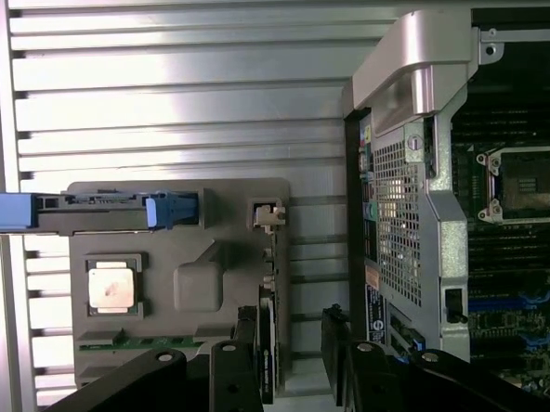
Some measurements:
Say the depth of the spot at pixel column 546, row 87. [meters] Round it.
Roughly 0.35m.

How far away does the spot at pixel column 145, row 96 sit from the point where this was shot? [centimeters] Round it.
Approximately 36cm.

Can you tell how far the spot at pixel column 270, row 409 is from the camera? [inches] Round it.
Its depth is about 15in.

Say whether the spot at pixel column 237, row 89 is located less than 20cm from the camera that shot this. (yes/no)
no

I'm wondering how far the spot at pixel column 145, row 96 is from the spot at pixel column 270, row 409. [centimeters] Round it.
Around 34cm, point to point.

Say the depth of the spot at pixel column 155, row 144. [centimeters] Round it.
Depth: 37cm.

